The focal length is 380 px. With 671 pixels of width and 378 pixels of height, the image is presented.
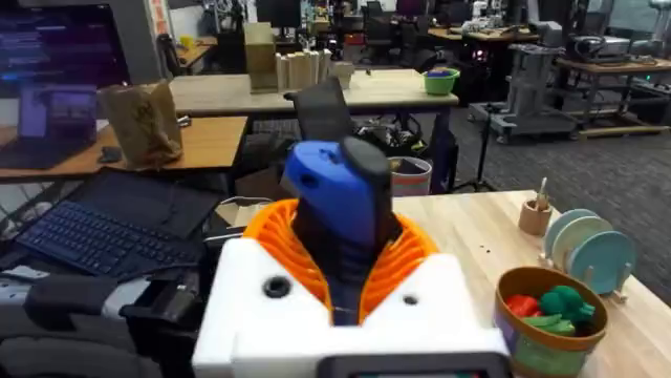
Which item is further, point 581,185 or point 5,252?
point 581,185

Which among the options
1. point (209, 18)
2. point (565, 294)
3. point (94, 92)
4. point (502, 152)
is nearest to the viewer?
point (565, 294)

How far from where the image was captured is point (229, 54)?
17.424 feet

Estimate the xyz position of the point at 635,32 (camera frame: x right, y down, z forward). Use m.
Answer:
(3.178, -1.625, 4.123)

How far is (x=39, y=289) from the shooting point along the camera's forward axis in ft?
1.323

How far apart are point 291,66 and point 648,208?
8.707ft

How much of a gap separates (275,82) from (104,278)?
239.6 cm

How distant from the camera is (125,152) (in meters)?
1.365

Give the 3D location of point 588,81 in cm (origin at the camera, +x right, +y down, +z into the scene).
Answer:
(276.1, -113.2, 426.2)

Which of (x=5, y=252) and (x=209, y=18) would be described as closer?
(x=5, y=252)

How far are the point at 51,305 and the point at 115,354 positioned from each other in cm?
8.2

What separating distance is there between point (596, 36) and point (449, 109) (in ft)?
8.209

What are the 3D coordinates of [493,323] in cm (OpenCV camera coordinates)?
(24.4, 22.4, 61.1)

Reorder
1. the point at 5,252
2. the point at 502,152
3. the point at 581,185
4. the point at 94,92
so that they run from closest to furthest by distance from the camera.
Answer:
the point at 5,252 < the point at 94,92 < the point at 581,185 < the point at 502,152

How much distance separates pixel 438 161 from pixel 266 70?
131.0cm

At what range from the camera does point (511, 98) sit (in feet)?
12.752

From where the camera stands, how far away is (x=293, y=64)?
2.617m

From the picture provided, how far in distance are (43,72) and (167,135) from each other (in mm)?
772

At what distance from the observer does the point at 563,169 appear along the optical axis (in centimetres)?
324.2

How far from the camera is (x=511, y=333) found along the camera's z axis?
1.682ft

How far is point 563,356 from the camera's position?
481mm

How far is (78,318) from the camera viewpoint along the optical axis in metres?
0.393

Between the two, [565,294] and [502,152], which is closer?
[565,294]
